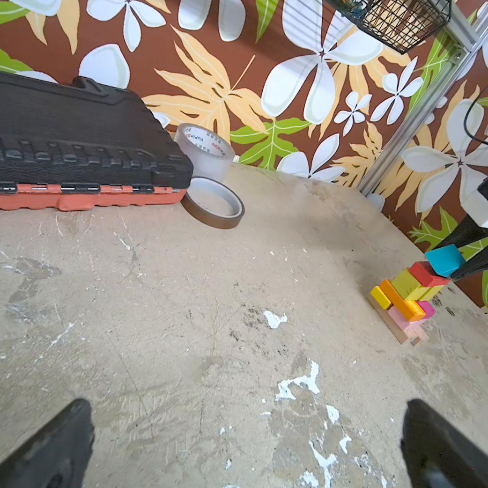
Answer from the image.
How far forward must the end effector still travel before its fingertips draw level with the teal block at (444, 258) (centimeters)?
about 27.5 centimetres

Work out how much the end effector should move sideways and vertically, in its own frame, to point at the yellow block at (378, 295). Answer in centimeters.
18.6 centimetres to the right / 17.1 centimetres down

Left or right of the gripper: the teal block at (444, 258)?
right

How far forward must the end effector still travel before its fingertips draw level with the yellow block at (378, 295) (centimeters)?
about 29.3 centimetres

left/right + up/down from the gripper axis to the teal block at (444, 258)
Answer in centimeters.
24.9 centimetres to the right / 10.6 centimetres down

